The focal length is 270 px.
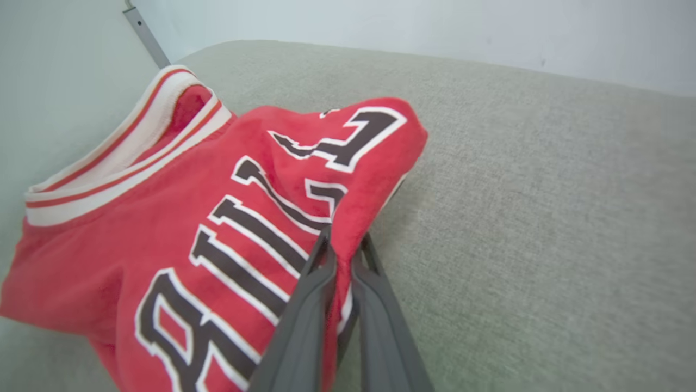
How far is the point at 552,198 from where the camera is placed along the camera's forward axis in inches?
5.07

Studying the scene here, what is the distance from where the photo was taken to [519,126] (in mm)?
166

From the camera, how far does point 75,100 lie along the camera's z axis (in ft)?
2.62

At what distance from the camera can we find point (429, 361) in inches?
3.94

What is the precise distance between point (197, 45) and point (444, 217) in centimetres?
117.5

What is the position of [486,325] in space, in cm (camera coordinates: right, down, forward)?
(5.4, 4.2, 10.3)

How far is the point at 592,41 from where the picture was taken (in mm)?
375

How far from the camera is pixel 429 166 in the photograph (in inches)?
6.16

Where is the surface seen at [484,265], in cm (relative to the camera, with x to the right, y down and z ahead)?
(6.0, 2.1, 11.6)

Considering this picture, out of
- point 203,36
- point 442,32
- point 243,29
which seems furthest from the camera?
point 203,36

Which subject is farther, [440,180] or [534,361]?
[440,180]

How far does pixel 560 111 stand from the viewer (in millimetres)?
170

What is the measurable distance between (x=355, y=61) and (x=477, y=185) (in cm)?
21.8

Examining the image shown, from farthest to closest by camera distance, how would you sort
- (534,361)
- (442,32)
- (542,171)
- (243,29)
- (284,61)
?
(243,29)
(442,32)
(284,61)
(542,171)
(534,361)

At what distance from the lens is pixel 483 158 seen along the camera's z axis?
0.503 ft

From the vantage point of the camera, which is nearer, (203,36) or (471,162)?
(471,162)

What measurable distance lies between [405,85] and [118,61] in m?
1.17

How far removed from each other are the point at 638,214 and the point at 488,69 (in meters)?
0.17

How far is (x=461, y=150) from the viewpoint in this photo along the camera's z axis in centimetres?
16.1

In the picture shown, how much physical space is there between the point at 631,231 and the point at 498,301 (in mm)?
69

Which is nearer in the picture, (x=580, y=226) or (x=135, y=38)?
(x=580, y=226)

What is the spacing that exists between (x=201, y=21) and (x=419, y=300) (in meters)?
1.14

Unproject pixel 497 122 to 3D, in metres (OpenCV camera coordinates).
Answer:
(0.098, -0.063, 0.173)
